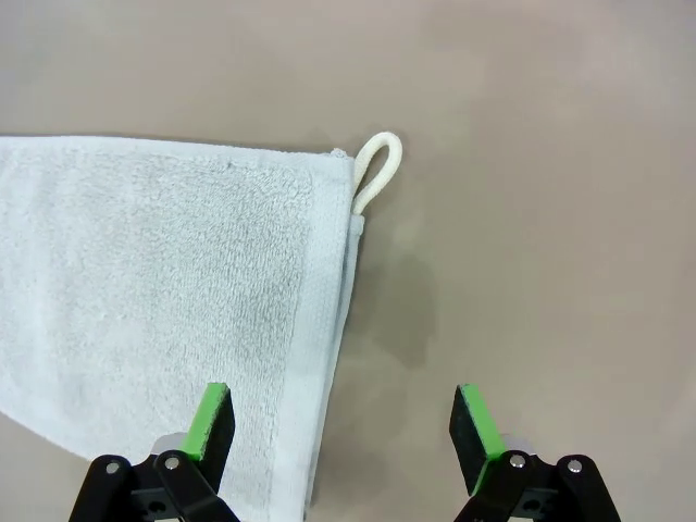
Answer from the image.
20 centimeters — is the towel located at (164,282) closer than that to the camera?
yes
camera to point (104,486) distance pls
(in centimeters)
Its depth is about 7.1 centimeters.
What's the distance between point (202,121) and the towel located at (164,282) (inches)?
About 3.0 inches.
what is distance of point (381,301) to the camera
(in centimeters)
Point (381,301) sits about 16.4 centimeters away.
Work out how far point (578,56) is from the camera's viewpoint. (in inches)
5.4 inches, roughly.
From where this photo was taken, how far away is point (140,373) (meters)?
Roughly 0.180 meters.
